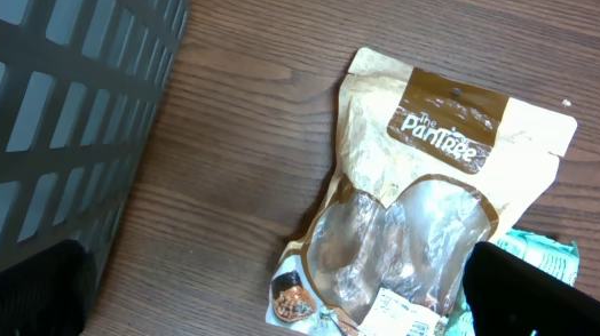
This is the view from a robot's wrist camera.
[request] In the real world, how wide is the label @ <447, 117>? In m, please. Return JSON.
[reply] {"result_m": 0.070}
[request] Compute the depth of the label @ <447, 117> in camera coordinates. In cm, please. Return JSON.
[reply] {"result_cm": 26.1}
